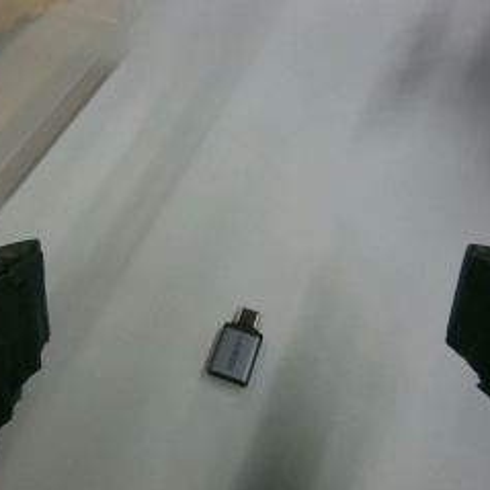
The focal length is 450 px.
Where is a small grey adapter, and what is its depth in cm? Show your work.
Location: (236, 347)
Endpoints: (218, 337), (256, 351)
Span in the image = sqrt((256 - 218)^2 + (351 - 337)^2) = 40 px
True span: about 1.4 cm
Depth = focal length * true span / span in the image = 450 * 1.4 / 40 = 15.8 cm
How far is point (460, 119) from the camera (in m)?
0.21
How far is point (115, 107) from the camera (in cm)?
22.1
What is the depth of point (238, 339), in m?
0.15
